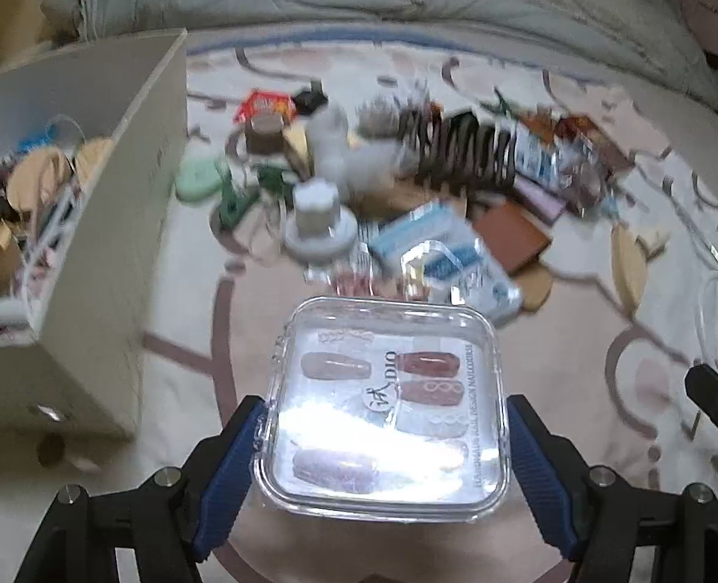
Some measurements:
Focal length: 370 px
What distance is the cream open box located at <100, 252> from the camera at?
It's 5.3 inches away.

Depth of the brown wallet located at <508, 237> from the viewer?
9.3 inches from the camera.

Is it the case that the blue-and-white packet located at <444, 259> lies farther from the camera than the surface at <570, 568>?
Yes

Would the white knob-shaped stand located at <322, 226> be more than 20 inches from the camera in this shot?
No

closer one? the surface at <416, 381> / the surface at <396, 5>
That would be the surface at <416, 381>.

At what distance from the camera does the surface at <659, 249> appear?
Close to 11.2 inches.

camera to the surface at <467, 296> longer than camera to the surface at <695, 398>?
Yes

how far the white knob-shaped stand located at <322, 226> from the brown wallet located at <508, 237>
My estimate is 4.9 inches.

